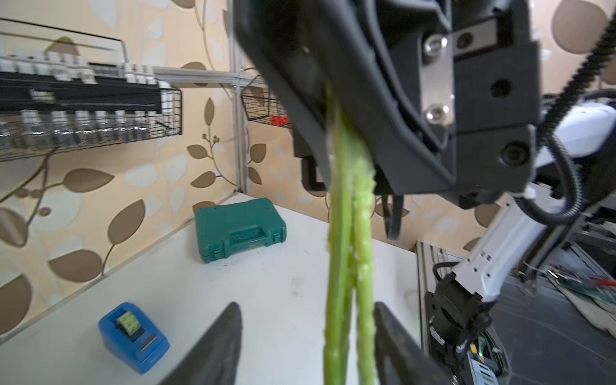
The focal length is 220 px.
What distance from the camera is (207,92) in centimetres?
68.3

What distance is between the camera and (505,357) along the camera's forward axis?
1.436 feet

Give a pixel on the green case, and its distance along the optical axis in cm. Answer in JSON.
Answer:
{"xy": [239, 228], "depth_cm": 61.5}

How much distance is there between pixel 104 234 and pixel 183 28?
0.526m

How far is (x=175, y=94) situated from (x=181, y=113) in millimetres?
35

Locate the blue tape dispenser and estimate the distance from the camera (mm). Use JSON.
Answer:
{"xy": [133, 336], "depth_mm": 371}

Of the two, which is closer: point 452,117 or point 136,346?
point 452,117

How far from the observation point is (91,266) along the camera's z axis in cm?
49.9

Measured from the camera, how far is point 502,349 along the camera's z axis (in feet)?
1.482

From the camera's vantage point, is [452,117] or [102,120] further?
[102,120]

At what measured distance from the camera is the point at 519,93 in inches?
3.25

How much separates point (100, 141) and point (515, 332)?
0.903 meters

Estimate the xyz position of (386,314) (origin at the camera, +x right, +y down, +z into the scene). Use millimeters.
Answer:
(26, 38, 71)

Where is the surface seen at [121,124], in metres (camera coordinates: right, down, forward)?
(-0.309, -0.105, 0.357)

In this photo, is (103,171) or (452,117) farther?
(103,171)

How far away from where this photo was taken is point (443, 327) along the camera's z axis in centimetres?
43.5

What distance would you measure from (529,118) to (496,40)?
3.3 cm

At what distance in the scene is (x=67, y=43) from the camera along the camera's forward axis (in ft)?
1.250

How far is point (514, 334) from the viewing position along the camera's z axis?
0.486 m
